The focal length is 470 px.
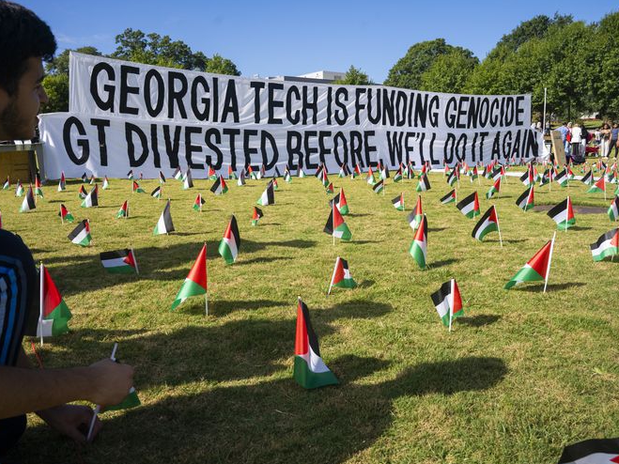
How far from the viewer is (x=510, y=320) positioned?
141 inches

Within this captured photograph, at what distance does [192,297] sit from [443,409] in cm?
235

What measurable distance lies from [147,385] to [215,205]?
667 cm

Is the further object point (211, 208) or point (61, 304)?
point (211, 208)

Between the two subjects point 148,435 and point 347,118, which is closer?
point 148,435

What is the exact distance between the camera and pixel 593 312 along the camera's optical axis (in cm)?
375

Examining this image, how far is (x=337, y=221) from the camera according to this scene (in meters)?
5.61

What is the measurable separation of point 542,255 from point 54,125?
12763 mm

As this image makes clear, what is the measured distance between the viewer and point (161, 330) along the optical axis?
3.34 meters

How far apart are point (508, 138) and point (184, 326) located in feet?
73.6

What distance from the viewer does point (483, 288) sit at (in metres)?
4.29

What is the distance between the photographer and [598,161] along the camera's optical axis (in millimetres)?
22168

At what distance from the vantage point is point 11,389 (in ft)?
3.98

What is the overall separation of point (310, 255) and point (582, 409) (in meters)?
3.30

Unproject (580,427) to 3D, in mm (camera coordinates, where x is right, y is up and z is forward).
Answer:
(1286, -929, 2293)

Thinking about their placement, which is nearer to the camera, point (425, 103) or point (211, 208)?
point (211, 208)

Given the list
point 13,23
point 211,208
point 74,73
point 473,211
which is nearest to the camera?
point 13,23

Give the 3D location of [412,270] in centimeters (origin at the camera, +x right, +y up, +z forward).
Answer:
(105, -39, 487)

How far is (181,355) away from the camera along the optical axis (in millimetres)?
2958

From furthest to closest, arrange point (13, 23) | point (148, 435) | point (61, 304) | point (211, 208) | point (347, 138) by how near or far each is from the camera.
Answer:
point (347, 138)
point (211, 208)
point (61, 304)
point (148, 435)
point (13, 23)

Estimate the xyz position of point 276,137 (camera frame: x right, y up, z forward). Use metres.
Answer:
(-1.17, 3.32, 16.61)

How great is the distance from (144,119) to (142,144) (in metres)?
0.73

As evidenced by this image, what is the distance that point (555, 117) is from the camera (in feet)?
197
